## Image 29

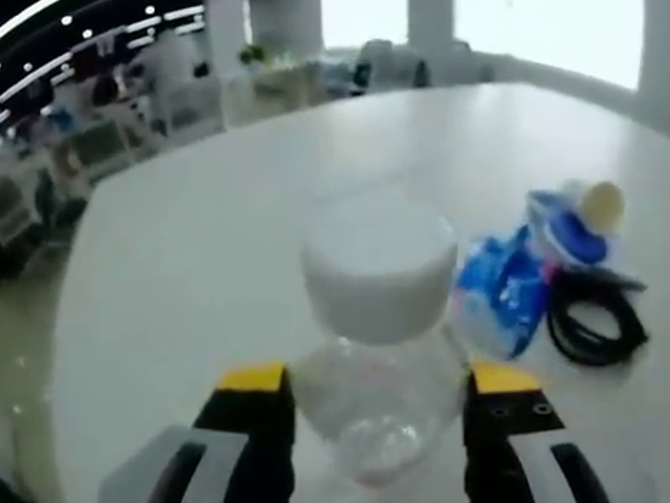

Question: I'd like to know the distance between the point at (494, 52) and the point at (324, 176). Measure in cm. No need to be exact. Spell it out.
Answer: Two hundred sixty-one centimetres

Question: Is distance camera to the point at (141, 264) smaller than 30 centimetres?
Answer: No

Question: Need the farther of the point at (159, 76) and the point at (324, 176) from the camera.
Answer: The point at (159, 76)

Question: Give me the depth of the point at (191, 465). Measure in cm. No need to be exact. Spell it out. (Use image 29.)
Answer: Five centimetres

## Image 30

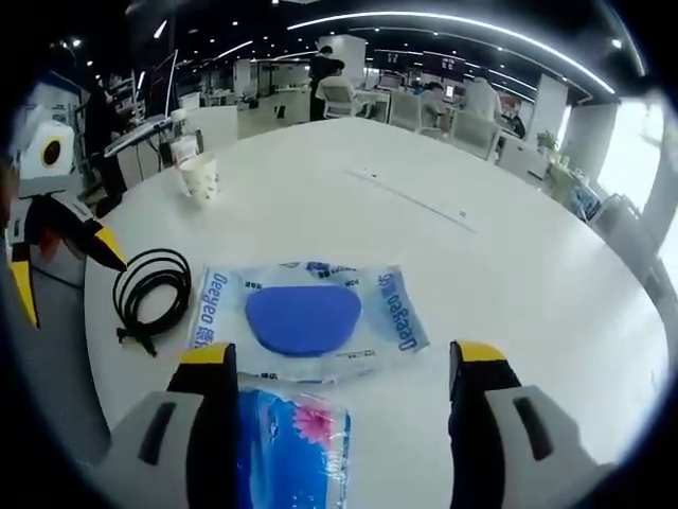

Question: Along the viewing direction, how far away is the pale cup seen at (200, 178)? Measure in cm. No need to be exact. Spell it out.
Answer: Thirty centimetres

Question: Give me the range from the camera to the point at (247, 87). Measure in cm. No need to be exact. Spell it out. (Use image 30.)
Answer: Four hundred thirty-three centimetres

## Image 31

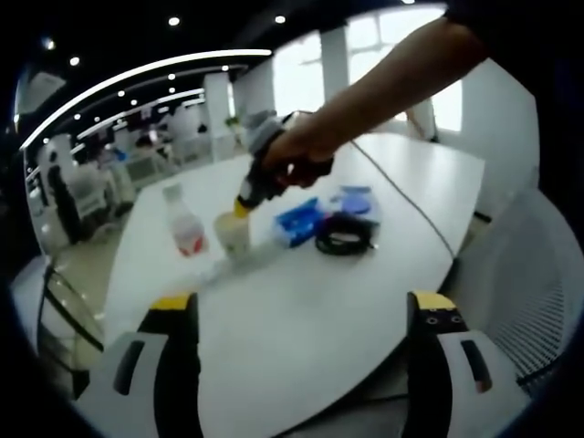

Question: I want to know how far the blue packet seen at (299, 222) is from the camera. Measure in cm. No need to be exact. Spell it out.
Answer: Forty-two centimetres

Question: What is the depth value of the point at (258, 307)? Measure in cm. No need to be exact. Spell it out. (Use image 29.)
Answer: Twenty-nine centimetres

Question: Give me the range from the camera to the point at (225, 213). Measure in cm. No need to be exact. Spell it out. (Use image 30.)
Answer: Thirty-three centimetres

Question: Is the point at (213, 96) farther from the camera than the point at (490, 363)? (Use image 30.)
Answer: Yes

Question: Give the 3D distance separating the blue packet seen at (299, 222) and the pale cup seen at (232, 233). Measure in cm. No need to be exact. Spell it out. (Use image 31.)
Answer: Sixteen centimetres

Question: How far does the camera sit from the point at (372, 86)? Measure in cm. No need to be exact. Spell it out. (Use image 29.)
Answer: Two hundred seven centimetres

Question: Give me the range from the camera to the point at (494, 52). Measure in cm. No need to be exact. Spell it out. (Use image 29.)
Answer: One hundred ninety-nine centimetres

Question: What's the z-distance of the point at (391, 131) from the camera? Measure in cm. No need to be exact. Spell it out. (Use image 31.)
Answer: Two hundred thirty-six centimetres

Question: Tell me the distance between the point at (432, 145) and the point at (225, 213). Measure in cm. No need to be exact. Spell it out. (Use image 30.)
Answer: Seventy-three centimetres

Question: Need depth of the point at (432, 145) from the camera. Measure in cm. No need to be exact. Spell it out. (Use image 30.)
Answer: Seventy-two centimetres

